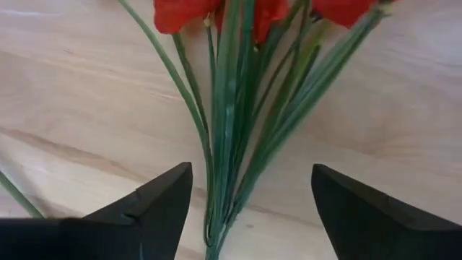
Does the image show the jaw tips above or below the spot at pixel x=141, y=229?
above

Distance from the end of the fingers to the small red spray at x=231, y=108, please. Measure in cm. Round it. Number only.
3

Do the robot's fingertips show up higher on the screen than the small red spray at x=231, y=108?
no

